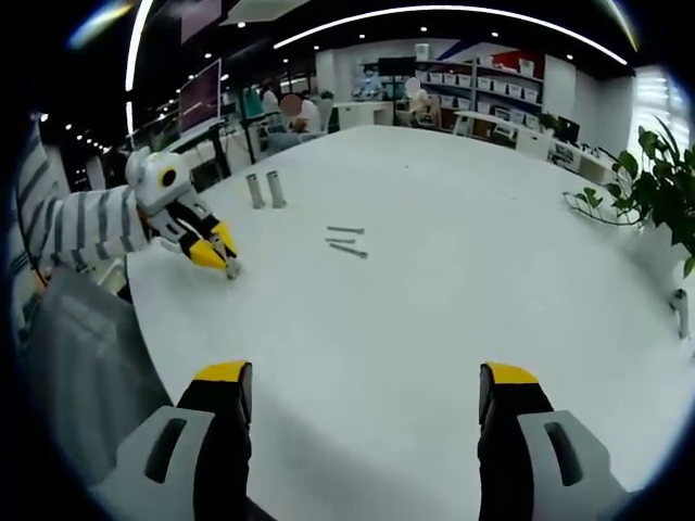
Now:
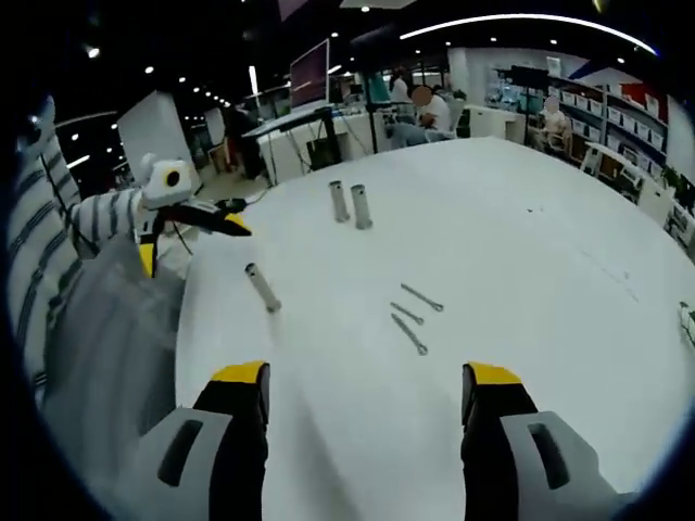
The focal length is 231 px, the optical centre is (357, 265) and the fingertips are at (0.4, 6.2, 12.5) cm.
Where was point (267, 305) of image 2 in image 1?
[227, 274]
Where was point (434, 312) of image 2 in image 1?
[360, 234]
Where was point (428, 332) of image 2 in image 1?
[361, 245]
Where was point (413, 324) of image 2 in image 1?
[348, 244]
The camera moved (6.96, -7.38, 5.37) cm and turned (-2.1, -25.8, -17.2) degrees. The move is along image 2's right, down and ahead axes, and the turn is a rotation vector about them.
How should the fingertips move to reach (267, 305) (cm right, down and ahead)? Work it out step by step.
Same point in image 1: (227, 274)
Lens distortion: too large to triangulate
Estimated depth ~ 23.7 cm
Right of the camera ~ -9.9 cm
Down from the camera ~ 4.4 cm
Offset = (right, down, depth) - fingertips = (-9.9, 4.4, 23.7) - (0.4, 6.2, 12.5) = (-10.3, -1.8, 11.2) cm
Between the fingers? no
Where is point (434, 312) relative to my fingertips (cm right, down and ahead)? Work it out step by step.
Same point in image 1: (360, 234)
Lens distortion: small
With the camera's turn undone = (360, 234) rotated by (2.1, 25.8, 17.2) degrees = (483, 241)
Shift in y = 241 - 312 = -71 px
Pixels from centre = 241 - 265 = -24 px
Depth = (focal length * move down - pixels from centre * move ahead) / shift = (231 * (-7.38) - (-24) * 5.37) / (-71) = (-1704.78 - (-128.88)) / (-71) = -1575.9 / (-71) = 22.2 cm
Right of the camera ~ 7.8 cm
Down from the camera ~ 4.7 cm
Offset = (right, down, depth) - fingertips = (7.8, 4.7, 22.2) - (0.4, 6.2, 12.5) = (7.4, -1.5, 9.7) cm
Between the fingers? no
